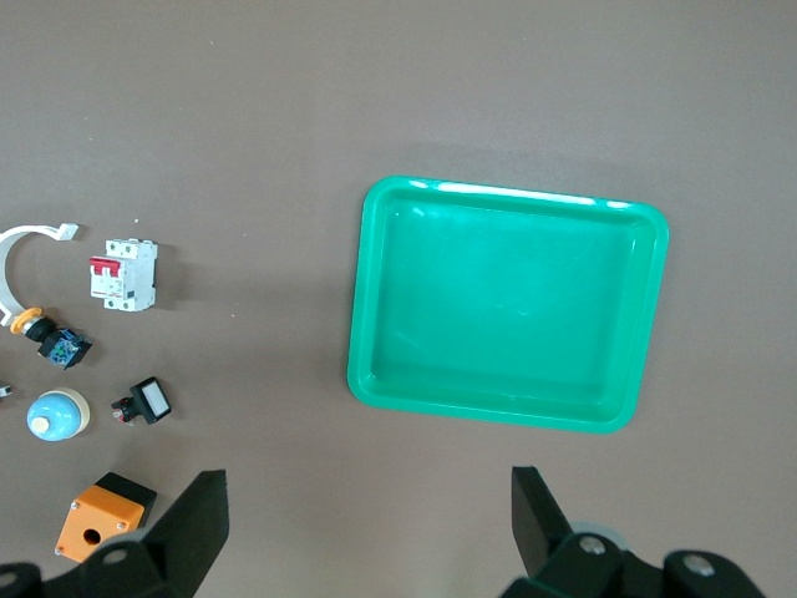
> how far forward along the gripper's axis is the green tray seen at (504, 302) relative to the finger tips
Along where the gripper points, the separation between its tips and the green tray seen at (504, 302) is 15.7 inches.
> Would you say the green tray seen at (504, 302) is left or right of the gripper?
Relative to the end effector, the green tray seen at (504, 302) falls on the right.
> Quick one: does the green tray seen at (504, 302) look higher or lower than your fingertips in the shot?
The green tray seen at (504, 302) is higher in the shot.
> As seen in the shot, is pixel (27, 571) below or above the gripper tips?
Pixel (27, 571) appears below the gripper tips in the shot.
